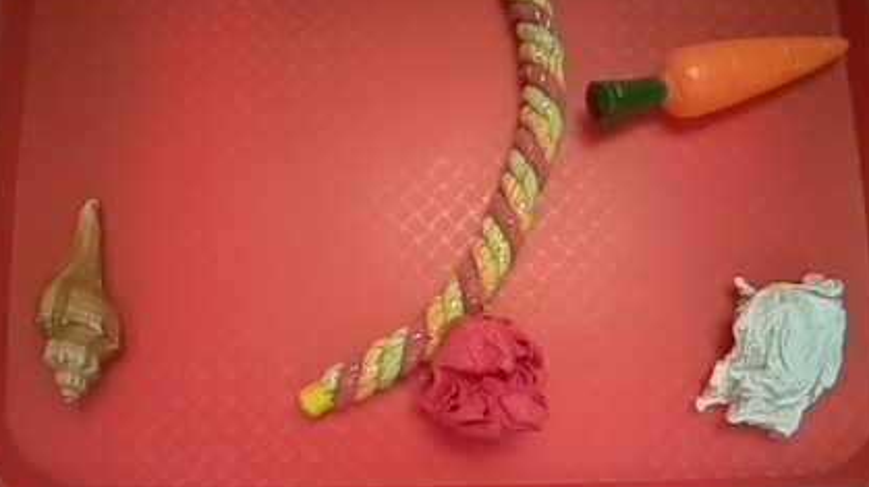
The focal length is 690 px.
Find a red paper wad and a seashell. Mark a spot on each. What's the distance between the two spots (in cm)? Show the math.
Red paper wad: pixel (484, 380), depth: about 25.6 cm
Seashell: pixel (79, 305), depth: about 27.3 cm
Gap in the image plane: about 16.5 cm
Depth gap = 27.3 - 25.6 = 1.7 cm
Straight-line distance = sqrt(gap in the image plane^2 + depth gap^2) = sqrt(16.5^2 + 1.7^2) = 16.6 cm
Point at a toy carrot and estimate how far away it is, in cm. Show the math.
Location: (733, 75)
Opposite edges: (711, 43), (724, 108)
Apparent size = sqrt((724 - 711)^2 + (108 - 43)^2) = 66 px
Physical size: about 2.8 cm
Distance from the camera = focal length * physical size / apparent size = 690 * 2.8 / 66 = 29.3 cm
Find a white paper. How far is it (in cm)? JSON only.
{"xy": [774, 353], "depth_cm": 26.7}
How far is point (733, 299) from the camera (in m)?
0.293
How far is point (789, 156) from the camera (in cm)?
30.1
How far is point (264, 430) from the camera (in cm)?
28.5
